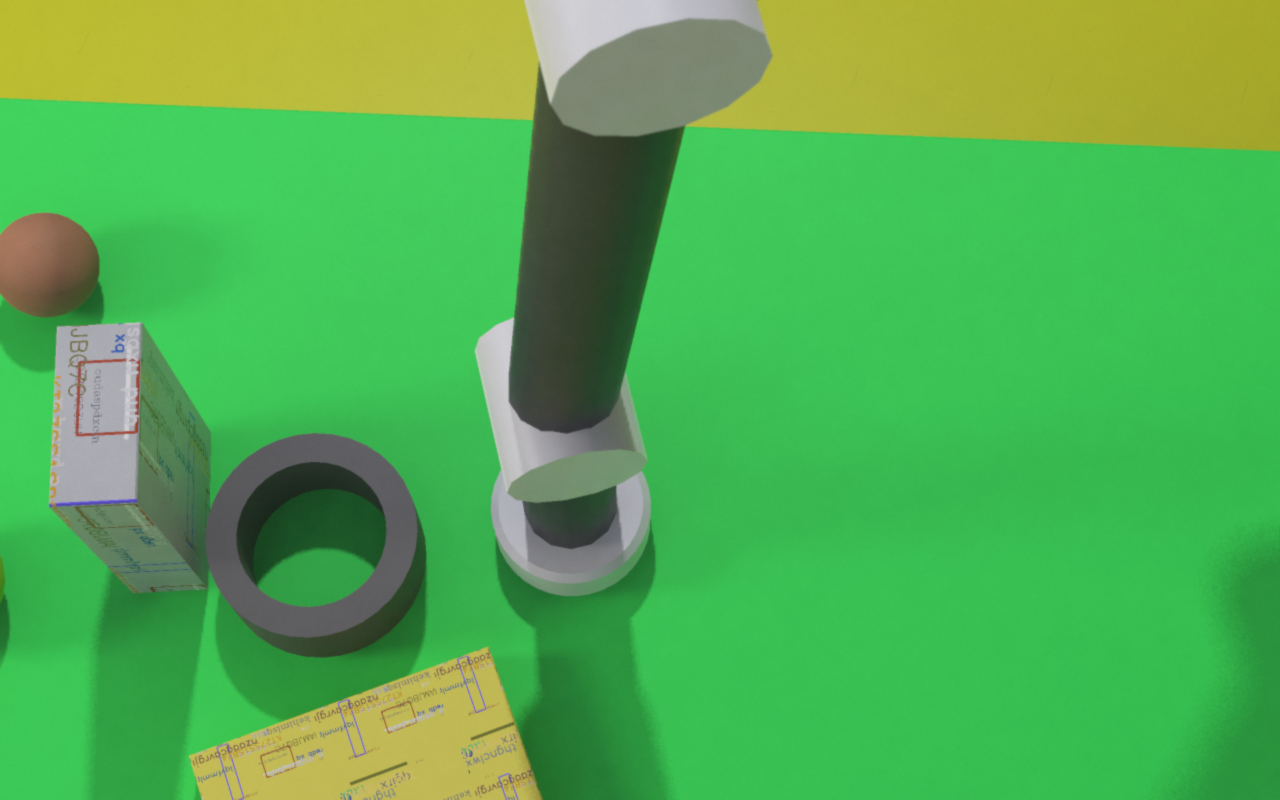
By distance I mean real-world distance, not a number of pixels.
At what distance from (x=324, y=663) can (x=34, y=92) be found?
0.968 m

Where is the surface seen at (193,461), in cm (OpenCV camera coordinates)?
(-23.0, 3.2, 103.7)

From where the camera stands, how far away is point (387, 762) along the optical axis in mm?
1005

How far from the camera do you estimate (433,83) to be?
1.835 m

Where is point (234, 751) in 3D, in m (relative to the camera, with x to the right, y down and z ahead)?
(-0.202, 0.175, 1.006)

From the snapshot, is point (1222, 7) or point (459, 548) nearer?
point (459, 548)

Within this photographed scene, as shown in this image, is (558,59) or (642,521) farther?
(642,521)

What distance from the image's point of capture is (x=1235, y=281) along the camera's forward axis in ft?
3.673

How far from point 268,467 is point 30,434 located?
0.494 feet

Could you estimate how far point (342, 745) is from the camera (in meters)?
1.007

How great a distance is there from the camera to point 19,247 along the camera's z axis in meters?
1.063

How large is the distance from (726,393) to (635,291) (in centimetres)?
36.5

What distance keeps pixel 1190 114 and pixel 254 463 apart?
3.595ft

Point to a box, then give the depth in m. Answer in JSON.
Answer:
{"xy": [130, 458], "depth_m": 0.913}

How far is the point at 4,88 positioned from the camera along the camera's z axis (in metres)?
1.832

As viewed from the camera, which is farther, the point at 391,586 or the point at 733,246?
the point at 733,246

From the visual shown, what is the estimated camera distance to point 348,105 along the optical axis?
1.827 metres

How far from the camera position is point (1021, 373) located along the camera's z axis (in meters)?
1.101
